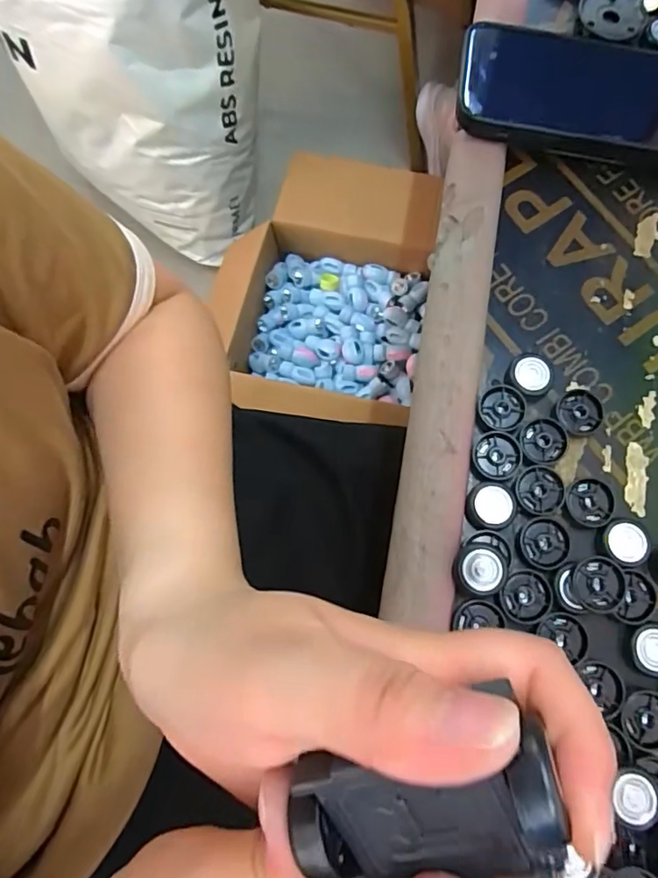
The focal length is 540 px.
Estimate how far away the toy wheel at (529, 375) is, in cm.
28.3
